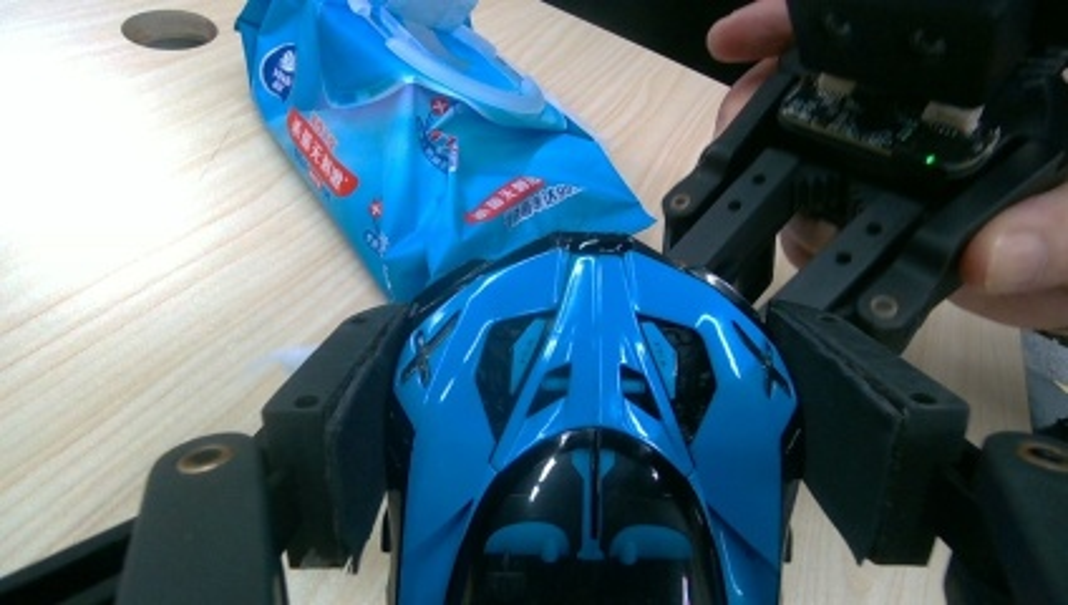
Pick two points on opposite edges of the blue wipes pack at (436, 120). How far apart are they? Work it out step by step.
True span ≈ 10.7 cm
Endpoints: (322, 203), (510, 68)
Span in pixels = √((510 − 322)² + (203 − 68)²) = 231 px
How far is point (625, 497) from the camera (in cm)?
7.1
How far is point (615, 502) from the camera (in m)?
0.071
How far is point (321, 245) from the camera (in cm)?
24.4
